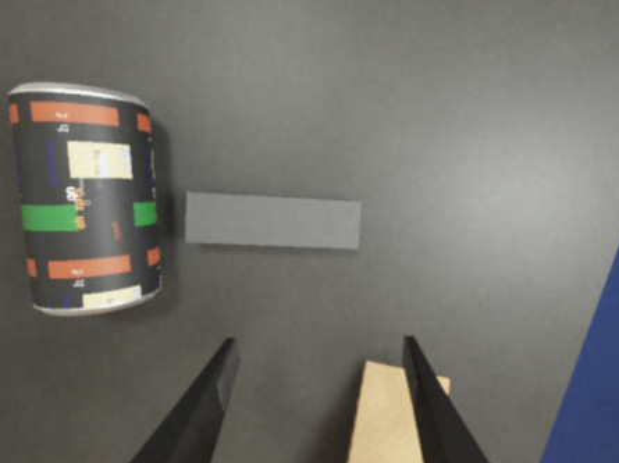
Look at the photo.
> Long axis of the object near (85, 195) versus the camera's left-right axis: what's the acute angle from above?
~89 deg.
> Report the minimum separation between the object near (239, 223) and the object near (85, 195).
~1.7 cm.
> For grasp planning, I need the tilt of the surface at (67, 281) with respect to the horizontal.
~2 deg.
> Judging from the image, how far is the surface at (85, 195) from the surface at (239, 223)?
~8.4 cm.
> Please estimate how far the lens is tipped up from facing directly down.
~7 deg.
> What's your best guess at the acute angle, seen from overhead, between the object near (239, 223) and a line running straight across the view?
~3 deg.
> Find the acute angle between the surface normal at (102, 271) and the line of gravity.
~30 deg.
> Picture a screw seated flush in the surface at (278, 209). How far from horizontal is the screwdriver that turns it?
~90 deg.
